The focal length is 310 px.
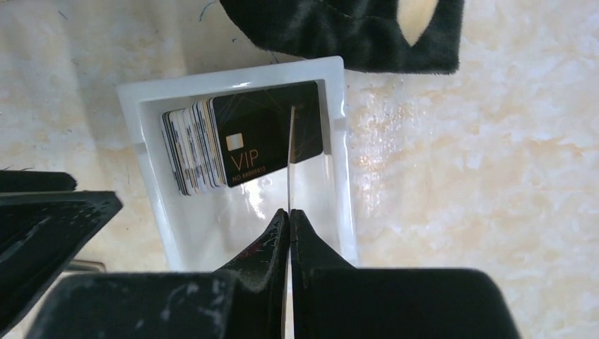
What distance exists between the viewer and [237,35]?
0.733 feet

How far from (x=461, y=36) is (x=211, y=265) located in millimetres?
282

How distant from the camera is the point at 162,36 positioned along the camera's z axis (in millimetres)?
223

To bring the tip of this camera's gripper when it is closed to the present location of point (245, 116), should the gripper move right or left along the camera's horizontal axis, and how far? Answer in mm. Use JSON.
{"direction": "left", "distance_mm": 28}

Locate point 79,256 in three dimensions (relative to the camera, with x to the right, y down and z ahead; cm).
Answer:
(-20.6, 7.9, 28.2)

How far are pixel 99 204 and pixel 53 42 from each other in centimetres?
14.9

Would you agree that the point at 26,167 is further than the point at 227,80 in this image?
Yes

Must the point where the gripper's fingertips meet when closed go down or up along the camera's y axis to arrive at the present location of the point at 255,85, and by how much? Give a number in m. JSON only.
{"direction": "up", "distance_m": 0.065}

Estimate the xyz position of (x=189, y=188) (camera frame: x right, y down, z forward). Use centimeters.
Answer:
(-6.9, 1.0, 19.0)

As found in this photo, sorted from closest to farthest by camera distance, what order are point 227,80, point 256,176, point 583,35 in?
point 227,80
point 256,176
point 583,35

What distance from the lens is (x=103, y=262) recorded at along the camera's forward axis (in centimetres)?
28.4

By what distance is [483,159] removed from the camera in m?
0.255

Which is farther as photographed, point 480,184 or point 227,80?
point 480,184

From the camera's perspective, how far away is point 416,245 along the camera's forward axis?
0.920 ft

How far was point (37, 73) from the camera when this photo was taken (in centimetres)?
23.1

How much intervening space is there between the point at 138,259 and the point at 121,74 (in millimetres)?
165

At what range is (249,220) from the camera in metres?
0.271

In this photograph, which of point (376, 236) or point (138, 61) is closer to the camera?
point (138, 61)

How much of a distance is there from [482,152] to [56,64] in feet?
1.126

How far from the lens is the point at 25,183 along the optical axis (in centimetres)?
18.4

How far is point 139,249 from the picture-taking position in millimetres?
280

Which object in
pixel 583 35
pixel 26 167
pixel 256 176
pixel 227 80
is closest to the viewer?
pixel 227 80

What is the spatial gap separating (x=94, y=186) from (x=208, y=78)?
176mm

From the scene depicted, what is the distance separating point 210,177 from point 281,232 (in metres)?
0.094

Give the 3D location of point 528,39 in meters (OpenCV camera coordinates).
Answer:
(0.171, -0.099, 0.226)

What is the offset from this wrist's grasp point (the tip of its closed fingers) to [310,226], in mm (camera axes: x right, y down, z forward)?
(8, 0, -32)

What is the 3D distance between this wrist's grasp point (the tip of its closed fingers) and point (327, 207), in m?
0.122
